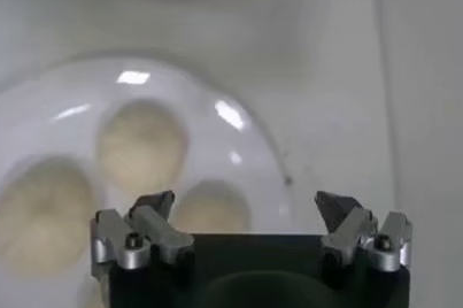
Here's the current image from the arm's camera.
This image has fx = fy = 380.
Question: open gripper how much for the bun at pixel (139, 146) (metres)? No need to be exact.
Answer: 0.08 m.

Question: depth of the bun at pixel (139, 146)
Measure in metres. No need to be exact.
Answer: 0.34 m.

